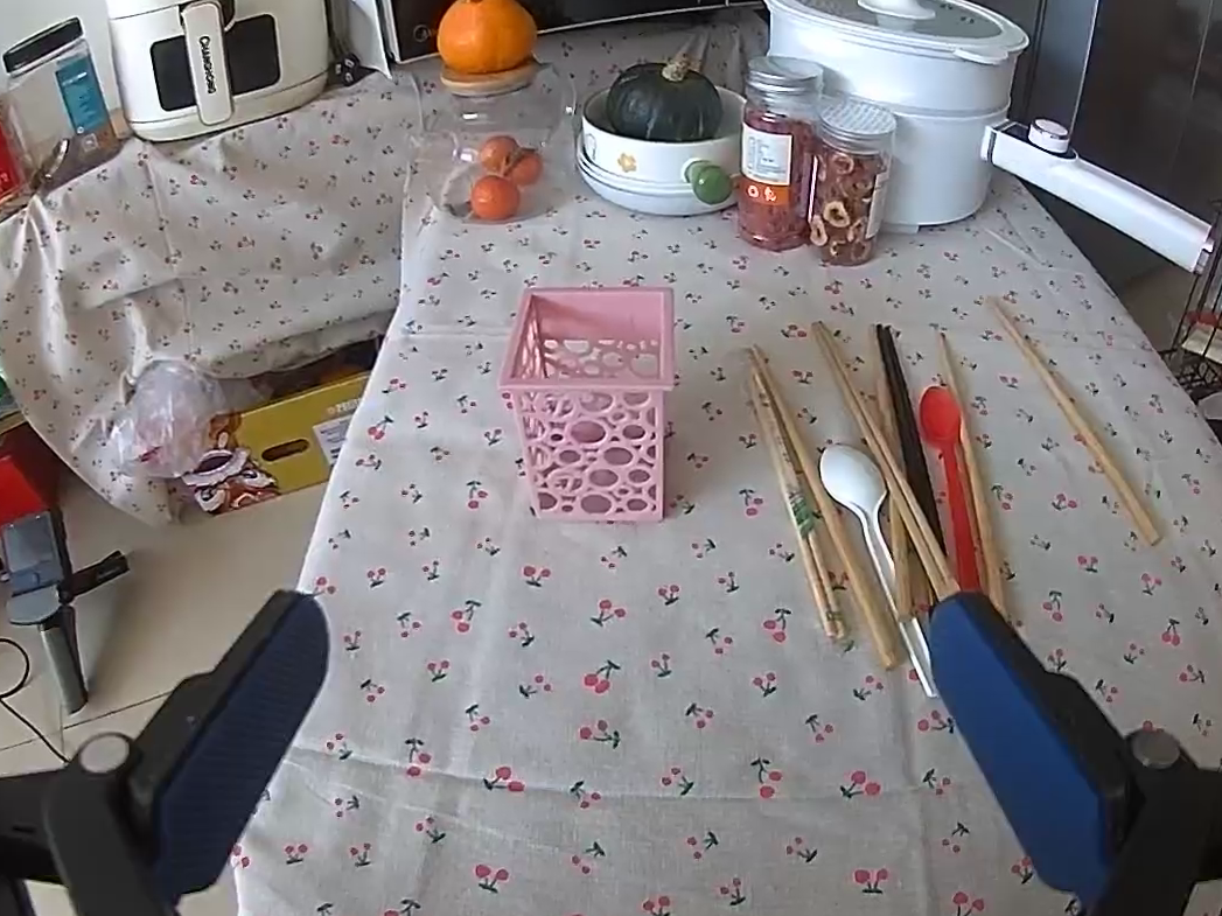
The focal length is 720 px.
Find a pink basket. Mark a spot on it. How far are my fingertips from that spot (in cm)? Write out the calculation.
Where the fingertips would meet: at (624, 583), depth: about 13.1 cm
Pink basket: at (582, 385), depth: about 30.6 cm
Ahead = object depth - fingertip depth = 30.6 - 13.1 = 17.5 cm
Right of the fingertips: about -1.8 cm
Down from the fingertips: about -3.9 cm
Total distance = sqrt(ahead^2 + right^2 + down^2) = sqrt(17.5^2 + (-1.8)^2 + (-3.9)^2) = 18.0 cm
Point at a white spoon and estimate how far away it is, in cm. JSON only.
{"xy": [847, 475], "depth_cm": 37.2}
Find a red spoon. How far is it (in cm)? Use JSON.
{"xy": [938, 417], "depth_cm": 41.0}
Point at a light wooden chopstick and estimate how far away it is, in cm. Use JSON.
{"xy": [1062, 396], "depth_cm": 41.8}
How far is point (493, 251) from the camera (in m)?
0.561
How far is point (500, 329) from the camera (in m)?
0.490
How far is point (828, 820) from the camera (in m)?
0.248
